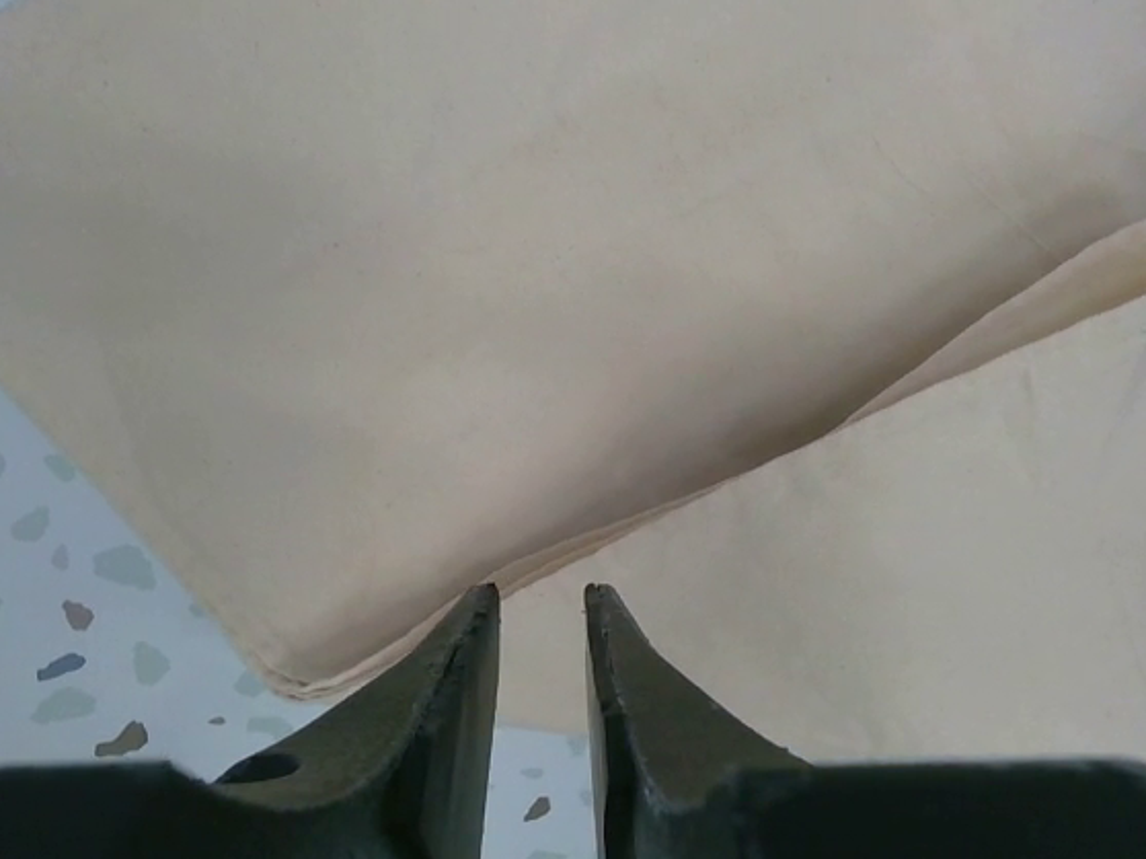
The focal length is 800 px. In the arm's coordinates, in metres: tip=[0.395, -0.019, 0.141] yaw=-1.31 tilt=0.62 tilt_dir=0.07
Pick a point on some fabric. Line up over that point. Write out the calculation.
Fabric: pixel (399, 280)
Spot straight below the gripper: (507, 448)
Offset right in the picture ≈ -0.032 m
Offset up in the picture ≈ 0.054 m
Picture right, in the arm's axes = (cos(yaw), sin(yaw)) = (cos(-1.31), sin(-1.31)) = (0.258, -0.966)
Picture up, in the arm's axes = (-sin(yaw), cos(yaw)) = (0.966, 0.258)
Move = offset right × picture right + offset up × picture up = -0.032 × (0.258, -0.966) + 0.054 × (0.966, 0.258) = (0.044, 0.045) m
Target = tip + move = (0.395, -0.019) + (0.044, 0.045) = (0.439, 0.026) m
Distance to move = √(0.044² + 0.045²) = 0.063 m
Lined up before the move (within 0.02 m)? 0.063 ≥ 0.02, so no
